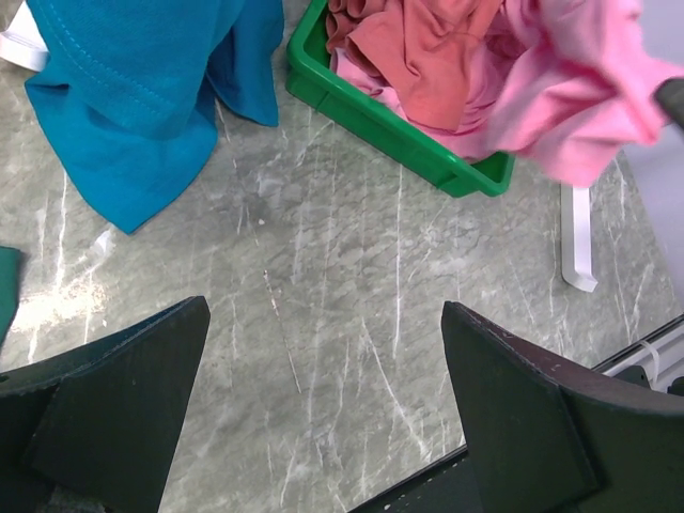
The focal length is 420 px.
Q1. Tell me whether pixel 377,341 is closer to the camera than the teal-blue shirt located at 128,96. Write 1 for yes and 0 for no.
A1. 0

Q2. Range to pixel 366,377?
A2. Roughly 37.6cm

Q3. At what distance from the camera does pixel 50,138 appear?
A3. Roughly 29.5cm

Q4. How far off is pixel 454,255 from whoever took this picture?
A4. Roughly 44.8cm

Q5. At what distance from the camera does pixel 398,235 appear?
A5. Roughly 42.1cm

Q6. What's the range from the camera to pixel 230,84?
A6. Roughly 34.5cm

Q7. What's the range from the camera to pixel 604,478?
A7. Roughly 6.0cm

